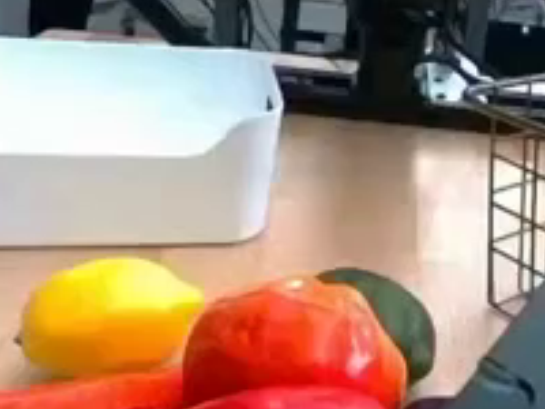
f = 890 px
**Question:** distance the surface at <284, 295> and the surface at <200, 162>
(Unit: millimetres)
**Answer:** 191 mm.

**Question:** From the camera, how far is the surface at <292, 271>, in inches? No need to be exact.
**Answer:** 20 in.

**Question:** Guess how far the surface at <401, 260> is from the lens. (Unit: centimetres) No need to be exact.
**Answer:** 53 cm.

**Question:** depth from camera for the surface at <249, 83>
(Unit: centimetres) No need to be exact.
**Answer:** 64 cm.

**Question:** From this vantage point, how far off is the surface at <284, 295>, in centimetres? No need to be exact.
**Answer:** 33 cm.

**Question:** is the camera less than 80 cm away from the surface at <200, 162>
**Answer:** Yes.

